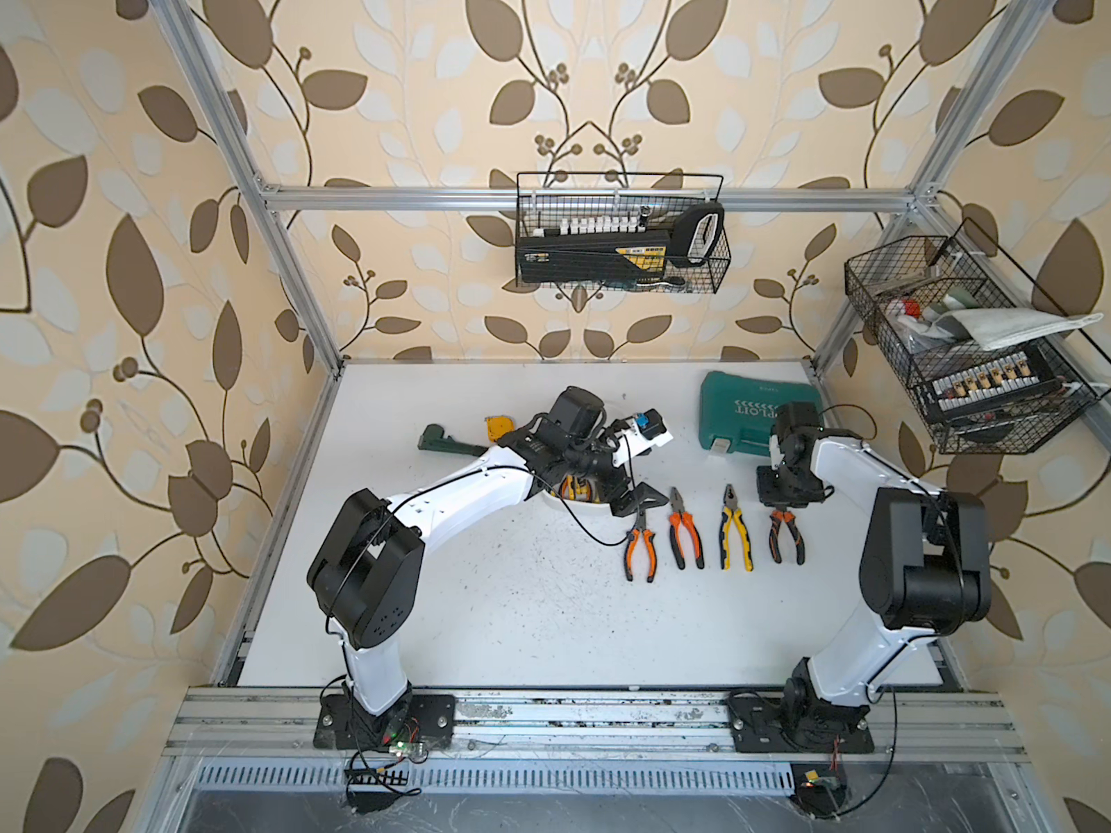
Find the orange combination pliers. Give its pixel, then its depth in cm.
(678, 515), 96.1 cm
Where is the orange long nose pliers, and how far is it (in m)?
(633, 534), 0.935 m
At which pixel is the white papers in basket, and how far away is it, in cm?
(991, 328), 64.8 cm
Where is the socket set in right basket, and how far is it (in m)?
(1002, 380), 0.676 m
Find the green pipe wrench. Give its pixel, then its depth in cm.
(432, 437), 107.0 cm
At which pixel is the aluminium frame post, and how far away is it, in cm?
(180, 24), 72.7 cm
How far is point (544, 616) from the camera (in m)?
0.857
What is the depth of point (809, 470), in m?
0.708
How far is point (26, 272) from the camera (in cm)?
54.2
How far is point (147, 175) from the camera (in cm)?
70.4
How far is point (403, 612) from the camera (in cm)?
49.6
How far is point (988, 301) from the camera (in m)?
0.759
